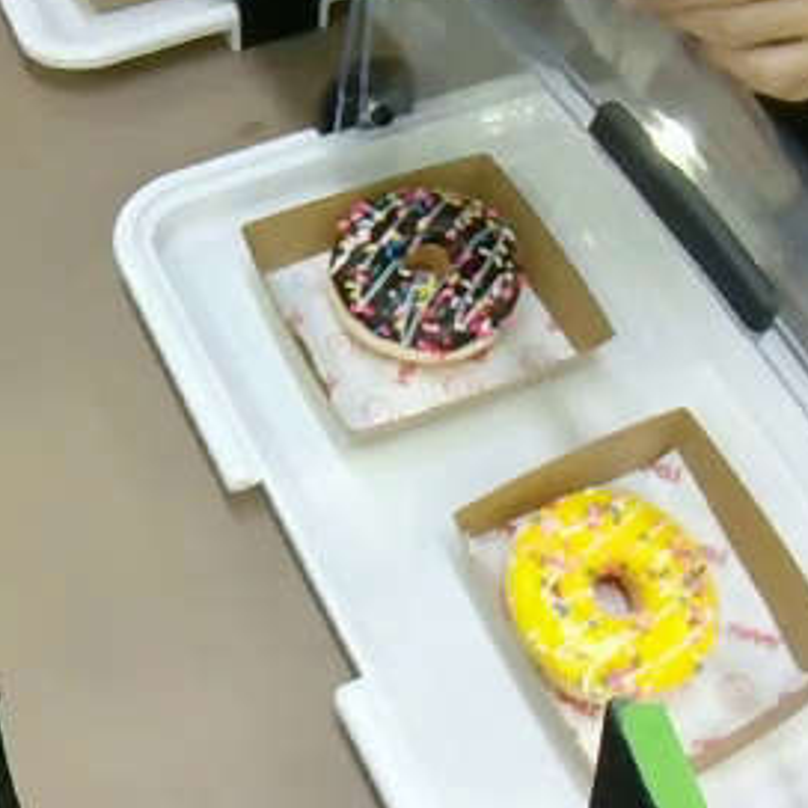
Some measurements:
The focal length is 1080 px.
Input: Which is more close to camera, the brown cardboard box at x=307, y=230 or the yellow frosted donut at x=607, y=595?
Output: The yellow frosted donut.
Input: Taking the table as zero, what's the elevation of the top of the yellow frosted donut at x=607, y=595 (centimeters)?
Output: Around 4.3 cm.
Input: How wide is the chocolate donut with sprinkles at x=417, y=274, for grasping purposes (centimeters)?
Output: Around 9.1 cm.
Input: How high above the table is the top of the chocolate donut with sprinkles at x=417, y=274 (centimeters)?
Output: Around 4.4 cm.
